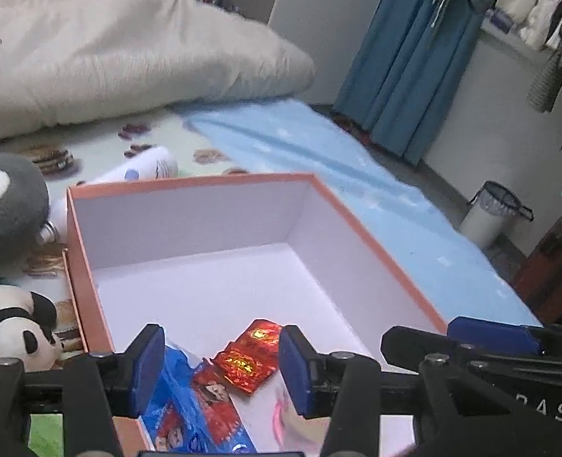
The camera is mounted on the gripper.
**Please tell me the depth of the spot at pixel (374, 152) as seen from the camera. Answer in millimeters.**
Approximately 2416 mm.

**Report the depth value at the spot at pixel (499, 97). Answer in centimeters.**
It's about 201.2 cm away.

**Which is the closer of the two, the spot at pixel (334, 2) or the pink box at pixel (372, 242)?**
That would be the pink box at pixel (372, 242).

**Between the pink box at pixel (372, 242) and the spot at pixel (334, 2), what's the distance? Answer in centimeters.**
Roughly 190.9 cm.

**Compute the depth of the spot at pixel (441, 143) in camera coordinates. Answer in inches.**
Close to 92.4 in.

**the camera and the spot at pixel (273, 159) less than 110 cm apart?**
Yep.

